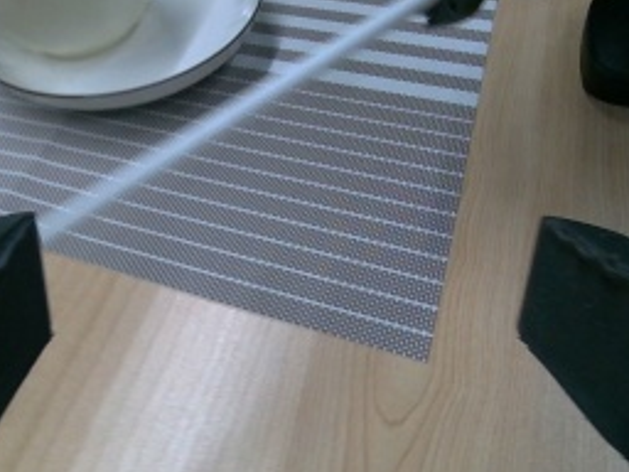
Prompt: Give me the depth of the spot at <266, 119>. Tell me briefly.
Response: I'd estimate 296 mm.

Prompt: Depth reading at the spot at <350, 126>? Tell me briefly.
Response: About 292 mm.

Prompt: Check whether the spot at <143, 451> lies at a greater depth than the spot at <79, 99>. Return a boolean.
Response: false

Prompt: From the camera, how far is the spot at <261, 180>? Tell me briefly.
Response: Looks like 271 mm.

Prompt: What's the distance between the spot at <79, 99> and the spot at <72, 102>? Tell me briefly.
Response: approx 5 mm

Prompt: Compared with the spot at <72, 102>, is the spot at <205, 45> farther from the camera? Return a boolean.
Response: true

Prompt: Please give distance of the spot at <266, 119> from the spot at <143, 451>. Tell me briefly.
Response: Just about 181 mm.

